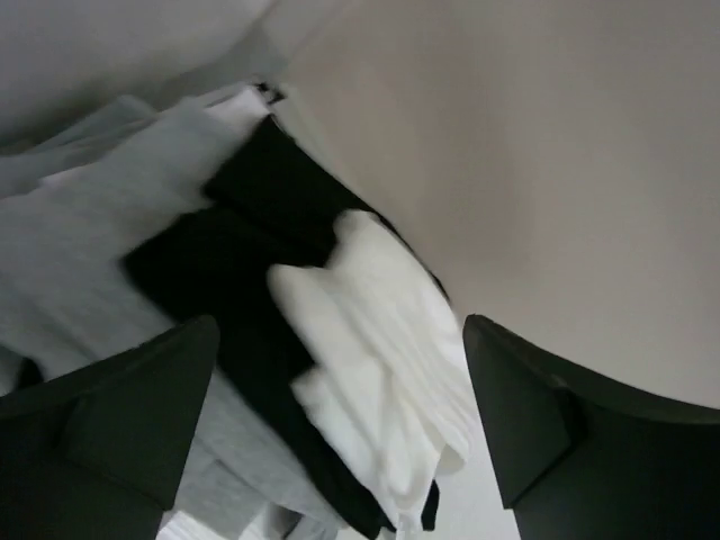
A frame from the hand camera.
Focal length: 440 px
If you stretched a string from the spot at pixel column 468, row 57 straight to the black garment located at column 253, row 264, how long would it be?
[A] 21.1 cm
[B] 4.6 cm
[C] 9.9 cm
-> [A]
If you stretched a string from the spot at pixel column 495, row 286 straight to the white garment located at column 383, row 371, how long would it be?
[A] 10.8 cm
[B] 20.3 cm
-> [B]
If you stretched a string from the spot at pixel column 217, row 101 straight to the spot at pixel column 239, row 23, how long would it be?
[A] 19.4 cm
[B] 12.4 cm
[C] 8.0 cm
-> [B]
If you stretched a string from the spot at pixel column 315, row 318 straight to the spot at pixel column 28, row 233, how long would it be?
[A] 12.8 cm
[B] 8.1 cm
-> [A]
